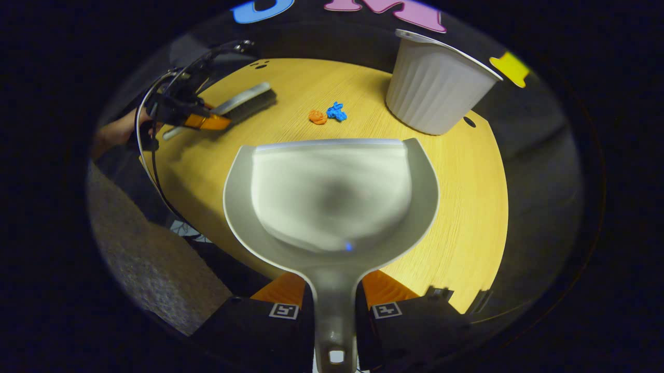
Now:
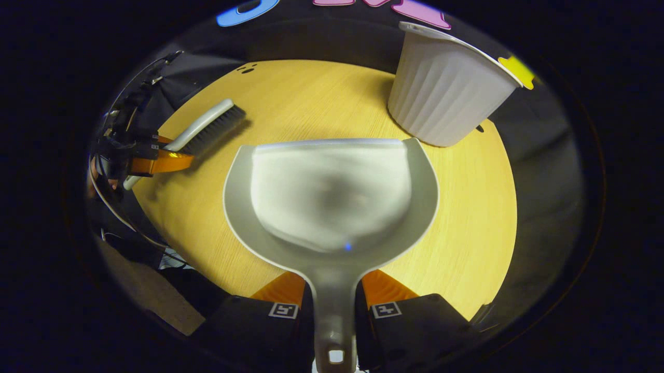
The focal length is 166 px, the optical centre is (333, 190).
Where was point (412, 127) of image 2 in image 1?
[404, 117]
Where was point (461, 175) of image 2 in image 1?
[449, 160]
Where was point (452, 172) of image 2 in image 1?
[440, 156]
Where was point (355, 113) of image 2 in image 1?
[356, 105]
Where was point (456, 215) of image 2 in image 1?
[444, 192]
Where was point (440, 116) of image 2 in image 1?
[427, 107]
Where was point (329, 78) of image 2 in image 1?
[336, 76]
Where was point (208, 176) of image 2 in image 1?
[226, 151]
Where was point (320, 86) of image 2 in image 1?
[327, 83]
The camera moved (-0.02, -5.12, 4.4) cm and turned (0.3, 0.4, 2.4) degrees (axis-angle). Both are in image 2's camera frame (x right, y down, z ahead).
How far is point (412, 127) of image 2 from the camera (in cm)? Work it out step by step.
In image 1: (404, 117)
Lens distortion: too large to triangulate
Depth by eye ≈ 25.7 cm
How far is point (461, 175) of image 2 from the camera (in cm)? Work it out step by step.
In image 1: (449, 160)
Lens distortion: too large to triangulate
Depth by eye ≈ 24.8 cm
